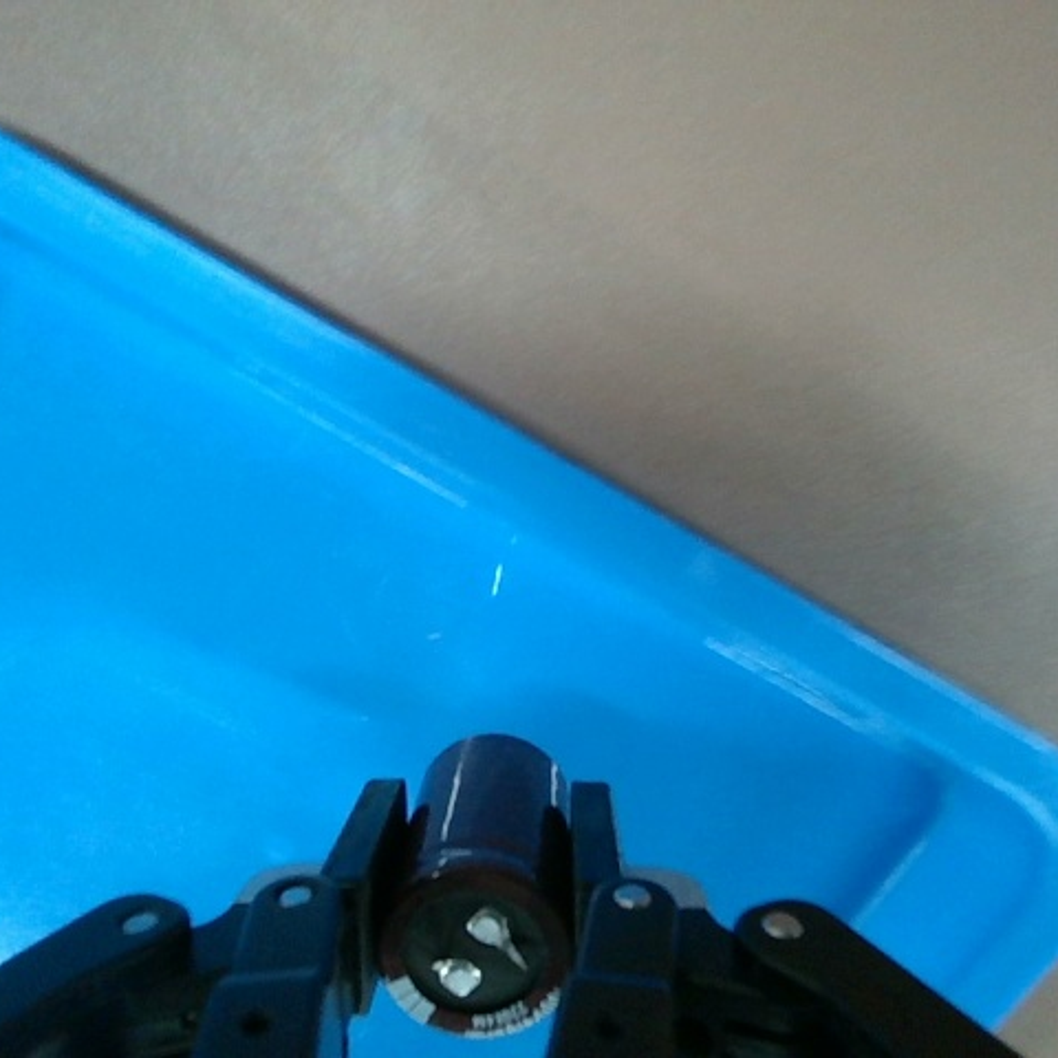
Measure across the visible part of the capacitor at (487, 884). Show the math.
True span ≈ 2.5 cm
Edges: (402, 884), (569, 884)
Span in the image = 569 - 402 = 167 px
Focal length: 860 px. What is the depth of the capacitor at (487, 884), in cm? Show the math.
Distance from the camera = focal length · true span / span in the image = 860 · 2.5 / 167 = 12.9 cm
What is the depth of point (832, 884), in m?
0.225
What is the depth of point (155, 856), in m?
0.228
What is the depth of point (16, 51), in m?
0.178
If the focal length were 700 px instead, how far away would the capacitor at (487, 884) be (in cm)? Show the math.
Distance from the camera = focal length · true span / span in the image = 700 · 2.5 / 167 = 10.5 cm
